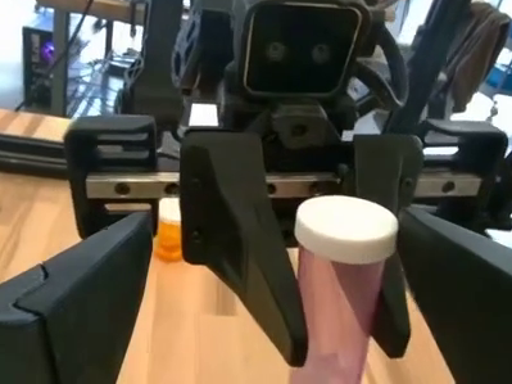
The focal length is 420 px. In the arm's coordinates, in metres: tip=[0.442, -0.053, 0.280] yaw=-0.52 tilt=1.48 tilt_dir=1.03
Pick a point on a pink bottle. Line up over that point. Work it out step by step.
Pink bottle: at (347, 227)
Where the gripper would land: (255, 286)
Offset right in the image ~ 0.016 m
Offset up in the image ~ -0.006 m, after correcting for the viewing angle (in raw pixels, the point is above the landing spot)
Image right, in the arm's axes = (cos(yaw), sin(yaw)) = (cos(-0.52), sin(-0.52)) = (0.868, -0.497)
Image up, in the arm's axes = (-sin(yaw), cos(yaw)) = (0.497, 0.868)
Move = offset right * image right + offset up * image up = 0.016 * (0.868, -0.497) + (-0.006) * (0.497, 0.868) = (0.011, -0.013) m
New position = tip + move = (0.442, -0.053) + (0.011, -0.013) = (0.453, -0.066) m
Length of the move = sqrt(0.011**2 + (-0.013)**2) = 0.017 m
Lined up before the move (within 0.02 m)? 0.017 < 0.02, so yes
